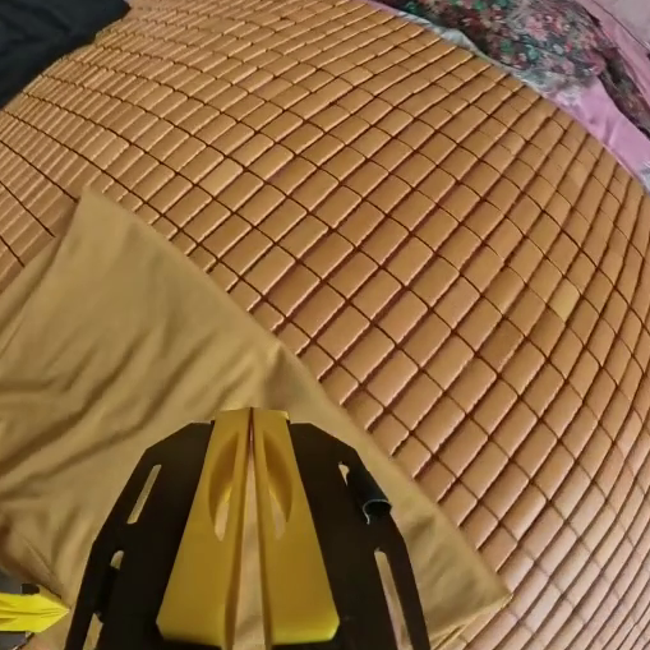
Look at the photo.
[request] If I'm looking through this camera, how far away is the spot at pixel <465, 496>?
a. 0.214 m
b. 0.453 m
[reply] a.
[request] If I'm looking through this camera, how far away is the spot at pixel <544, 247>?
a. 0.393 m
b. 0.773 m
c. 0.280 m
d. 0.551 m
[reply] c.
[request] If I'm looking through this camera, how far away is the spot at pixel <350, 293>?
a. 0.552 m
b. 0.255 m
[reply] b.
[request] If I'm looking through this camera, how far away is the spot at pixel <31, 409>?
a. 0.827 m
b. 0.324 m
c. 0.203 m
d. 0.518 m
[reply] c.
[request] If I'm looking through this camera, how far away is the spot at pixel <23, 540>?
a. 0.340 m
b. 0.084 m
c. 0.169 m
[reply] c.
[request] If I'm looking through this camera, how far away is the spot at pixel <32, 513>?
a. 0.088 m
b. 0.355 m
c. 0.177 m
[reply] c.
